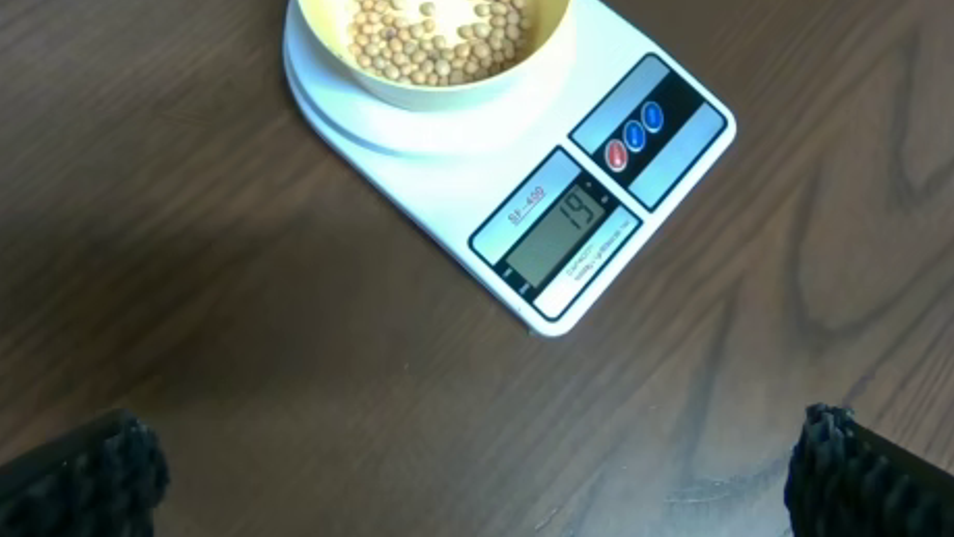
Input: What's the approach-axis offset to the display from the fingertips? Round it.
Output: roughly 8 in
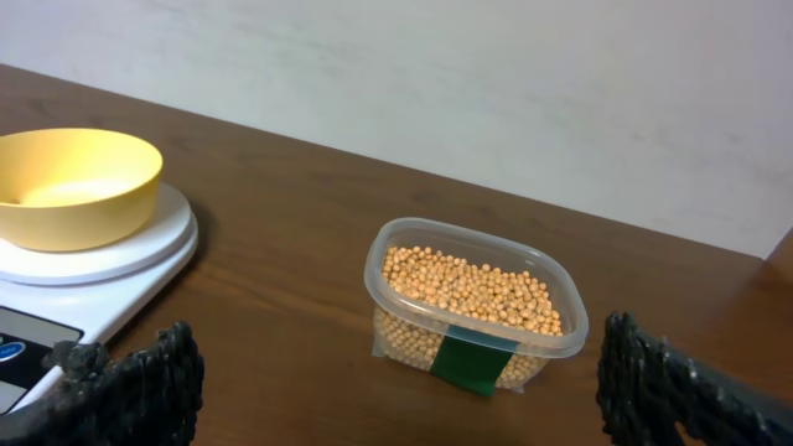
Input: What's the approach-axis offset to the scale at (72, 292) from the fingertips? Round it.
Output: roughly 6 in
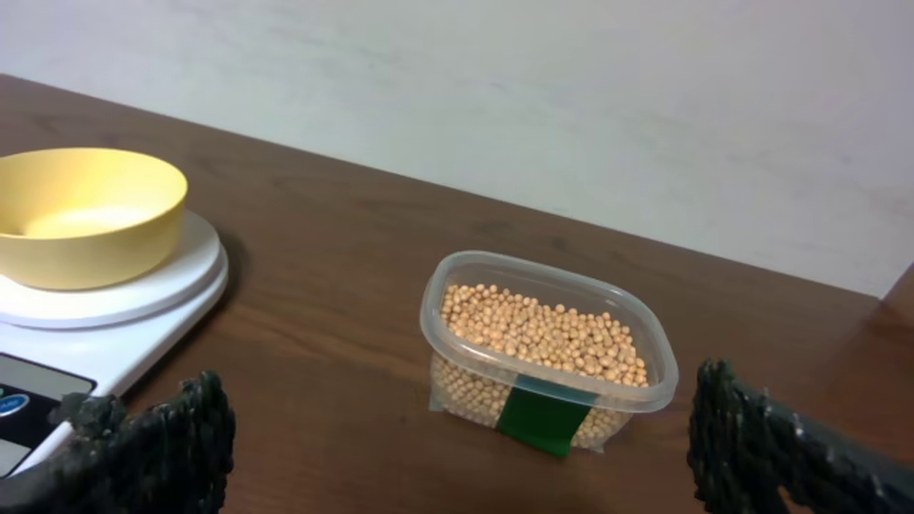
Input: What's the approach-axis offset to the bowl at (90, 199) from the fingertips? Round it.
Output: roughly 9 in
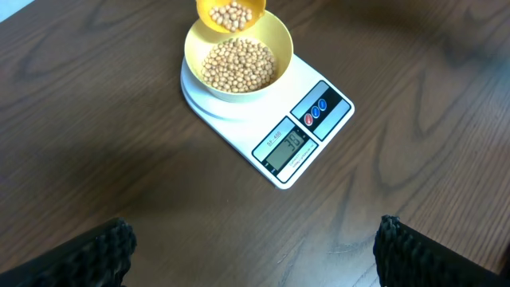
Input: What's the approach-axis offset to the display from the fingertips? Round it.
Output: roughly 8 in
